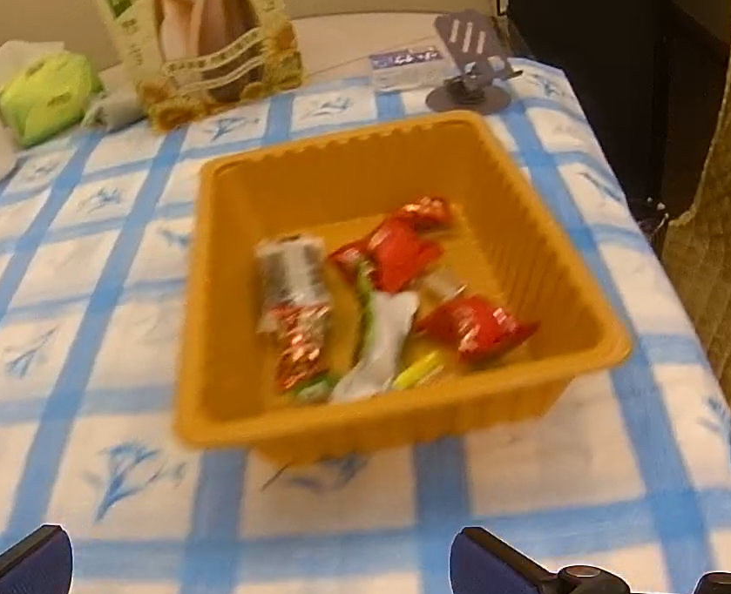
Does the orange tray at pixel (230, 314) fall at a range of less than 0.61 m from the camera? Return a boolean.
true
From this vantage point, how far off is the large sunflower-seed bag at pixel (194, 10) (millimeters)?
I'd say 644 mm.
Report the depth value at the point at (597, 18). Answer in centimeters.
Roughly 99.0 cm from the viewpoint.
